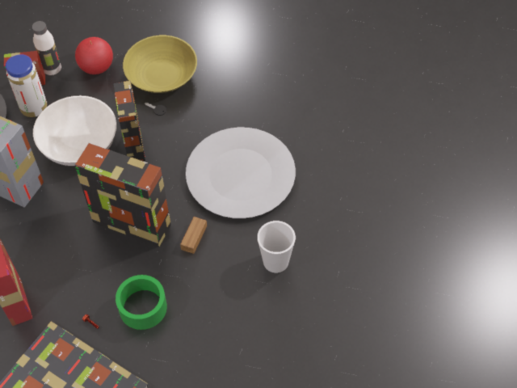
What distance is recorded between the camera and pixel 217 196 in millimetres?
1872

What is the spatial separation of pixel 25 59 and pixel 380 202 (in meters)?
0.807

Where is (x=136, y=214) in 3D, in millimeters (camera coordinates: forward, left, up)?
(1739, 238, -40)

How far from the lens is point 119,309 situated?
5.539ft

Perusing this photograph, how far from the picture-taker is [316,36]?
212.1 centimetres

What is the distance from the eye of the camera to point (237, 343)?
1.701m

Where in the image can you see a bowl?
(73, 128)

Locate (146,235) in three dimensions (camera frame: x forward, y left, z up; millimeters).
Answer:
(1797, 225, -83)

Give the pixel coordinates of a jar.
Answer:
(26, 85)

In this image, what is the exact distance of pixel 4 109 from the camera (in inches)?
78.37

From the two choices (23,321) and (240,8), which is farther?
(240,8)

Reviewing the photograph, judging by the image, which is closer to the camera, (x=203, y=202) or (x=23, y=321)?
(x=23, y=321)

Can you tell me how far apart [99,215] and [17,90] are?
34.6cm

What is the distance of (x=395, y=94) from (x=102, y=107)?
2.144 feet

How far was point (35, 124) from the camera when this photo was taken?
1915 mm

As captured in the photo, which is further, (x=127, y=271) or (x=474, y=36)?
(x=474, y=36)

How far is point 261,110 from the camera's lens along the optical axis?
2003 mm

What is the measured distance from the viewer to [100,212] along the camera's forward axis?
1.795 m

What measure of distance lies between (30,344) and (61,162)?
1.276 ft
